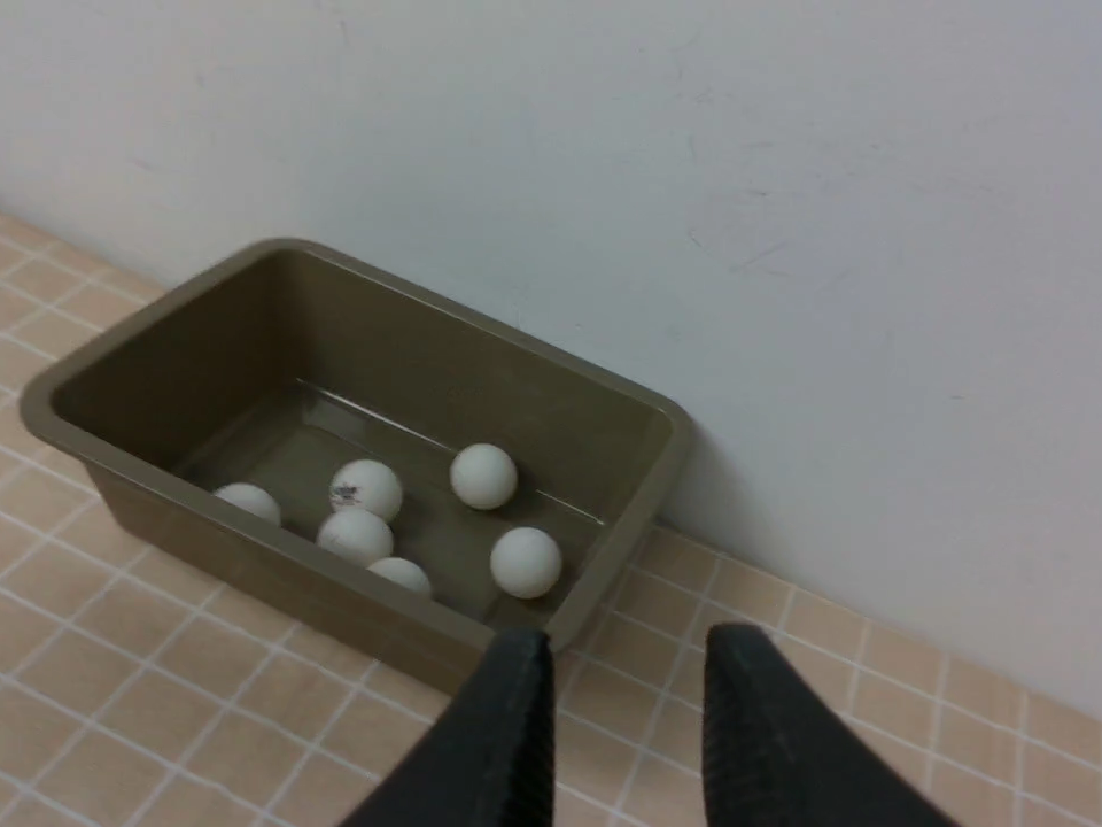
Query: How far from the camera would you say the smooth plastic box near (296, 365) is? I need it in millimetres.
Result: The camera is separated from the smooth plastic box near (296, 365) by 697 mm.
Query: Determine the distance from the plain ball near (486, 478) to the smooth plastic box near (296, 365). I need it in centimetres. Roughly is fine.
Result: As the crow flies, the plain ball near (486, 478) to the smooth plastic box near (296, 365) is 17 cm.
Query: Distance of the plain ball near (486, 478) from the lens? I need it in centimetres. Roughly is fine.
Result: The camera sees the plain ball near (486, 478) at a depth of 63 cm.
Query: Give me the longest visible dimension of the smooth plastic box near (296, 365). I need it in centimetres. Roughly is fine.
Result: The actual length of the smooth plastic box near (296, 365) is close to 31 cm.
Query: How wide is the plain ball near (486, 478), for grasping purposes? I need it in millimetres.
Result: The span of the plain ball near (486, 478) from edge to edge is 40 mm.
